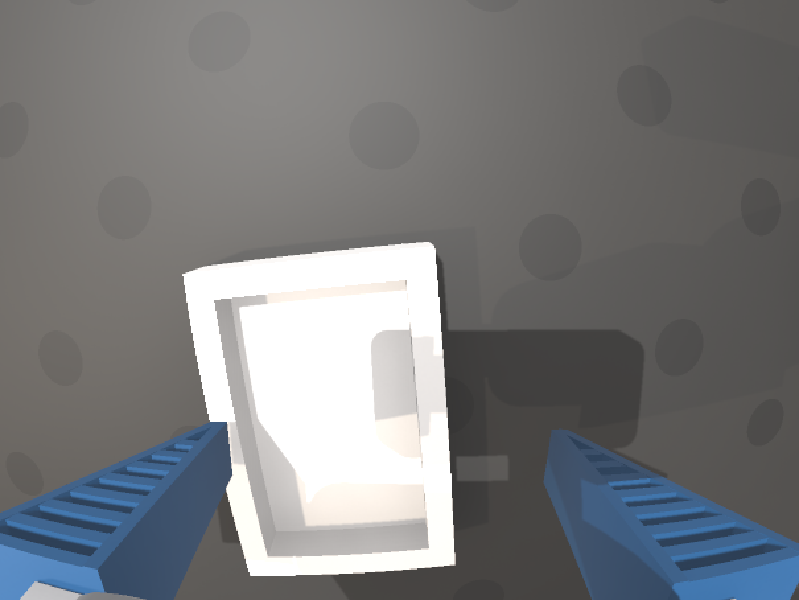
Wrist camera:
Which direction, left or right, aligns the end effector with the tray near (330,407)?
left
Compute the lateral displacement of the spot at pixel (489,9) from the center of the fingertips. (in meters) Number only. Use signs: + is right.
0.027
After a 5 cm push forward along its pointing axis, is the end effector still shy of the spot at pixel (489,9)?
No.
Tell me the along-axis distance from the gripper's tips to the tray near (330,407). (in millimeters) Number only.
18
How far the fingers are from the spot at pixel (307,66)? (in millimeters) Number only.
104
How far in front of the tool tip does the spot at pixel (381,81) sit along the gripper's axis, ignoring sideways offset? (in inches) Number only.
0.9
